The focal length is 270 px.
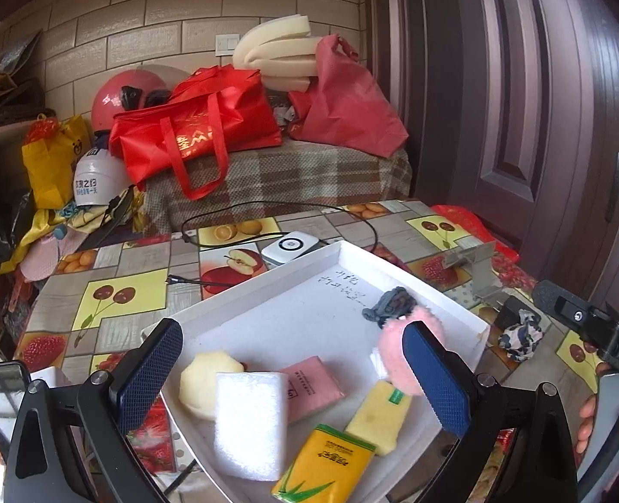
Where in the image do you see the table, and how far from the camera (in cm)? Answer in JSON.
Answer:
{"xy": [132, 309], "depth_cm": 30.3}

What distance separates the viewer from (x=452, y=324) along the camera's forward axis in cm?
29.1

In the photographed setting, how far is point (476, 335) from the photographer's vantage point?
263mm

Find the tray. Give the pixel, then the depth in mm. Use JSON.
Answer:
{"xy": [278, 277], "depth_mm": 332}

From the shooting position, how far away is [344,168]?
0.65 meters

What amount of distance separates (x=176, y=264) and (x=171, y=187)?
0.25 m

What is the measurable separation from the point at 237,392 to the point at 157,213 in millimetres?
537

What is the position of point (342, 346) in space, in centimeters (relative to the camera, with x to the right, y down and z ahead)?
(3.7, 10.3, 27.7)

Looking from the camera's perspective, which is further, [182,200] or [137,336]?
[182,200]

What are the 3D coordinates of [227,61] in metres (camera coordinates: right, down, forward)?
(-0.262, -0.639, 0.695)

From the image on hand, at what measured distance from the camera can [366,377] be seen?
242 millimetres

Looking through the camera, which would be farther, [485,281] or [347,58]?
[347,58]

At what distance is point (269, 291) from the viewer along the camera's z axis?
327mm

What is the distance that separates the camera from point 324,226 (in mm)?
525

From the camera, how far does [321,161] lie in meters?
0.64

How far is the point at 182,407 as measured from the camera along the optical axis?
0.19 metres

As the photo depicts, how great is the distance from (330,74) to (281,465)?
701 millimetres

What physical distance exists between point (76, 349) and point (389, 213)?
0.63 m

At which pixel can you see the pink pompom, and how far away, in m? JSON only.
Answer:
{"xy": [395, 357], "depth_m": 0.205}

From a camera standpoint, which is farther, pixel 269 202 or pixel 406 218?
pixel 269 202
